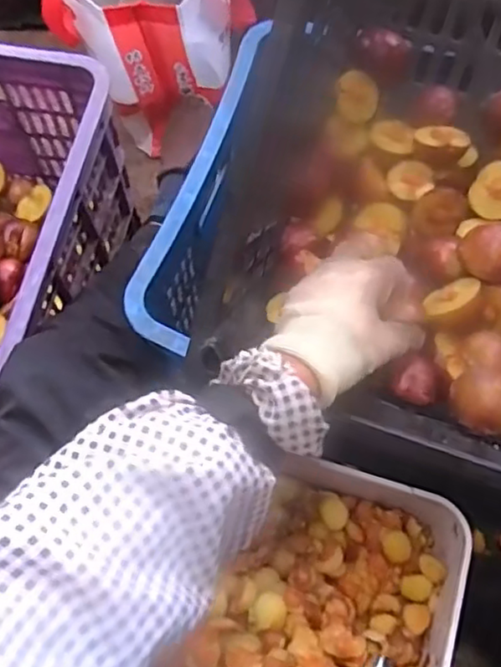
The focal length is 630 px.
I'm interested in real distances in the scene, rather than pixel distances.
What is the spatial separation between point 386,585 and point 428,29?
1.634 ft

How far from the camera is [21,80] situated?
66.3cm

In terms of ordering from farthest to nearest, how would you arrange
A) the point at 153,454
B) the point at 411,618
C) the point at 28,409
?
the point at 411,618 > the point at 28,409 > the point at 153,454

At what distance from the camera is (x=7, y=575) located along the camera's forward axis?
279mm

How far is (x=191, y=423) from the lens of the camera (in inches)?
14.04

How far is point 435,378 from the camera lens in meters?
0.495

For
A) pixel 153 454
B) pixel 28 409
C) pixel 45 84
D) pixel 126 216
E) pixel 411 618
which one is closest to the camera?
pixel 153 454

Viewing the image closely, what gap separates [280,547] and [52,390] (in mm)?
258

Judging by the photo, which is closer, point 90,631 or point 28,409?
point 90,631

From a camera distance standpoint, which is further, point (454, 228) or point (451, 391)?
point (454, 228)

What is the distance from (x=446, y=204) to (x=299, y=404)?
0.274 metres

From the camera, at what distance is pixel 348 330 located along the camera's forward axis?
42.5 centimetres

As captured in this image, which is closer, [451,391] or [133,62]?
[451,391]

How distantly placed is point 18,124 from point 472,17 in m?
0.500

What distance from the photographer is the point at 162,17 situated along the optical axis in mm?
729

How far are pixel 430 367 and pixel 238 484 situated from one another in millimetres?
219

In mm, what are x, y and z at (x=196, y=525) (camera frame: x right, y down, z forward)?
(-28, 99, 333)

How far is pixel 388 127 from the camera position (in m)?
0.592

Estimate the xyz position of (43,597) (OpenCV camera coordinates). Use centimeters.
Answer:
(-9.1, 11.6, 28.3)

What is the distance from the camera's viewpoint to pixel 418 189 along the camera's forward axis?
0.568 m

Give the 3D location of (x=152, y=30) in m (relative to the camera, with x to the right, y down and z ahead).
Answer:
(-0.118, -0.367, 0.748)

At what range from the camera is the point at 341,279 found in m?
0.445

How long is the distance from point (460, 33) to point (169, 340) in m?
0.394
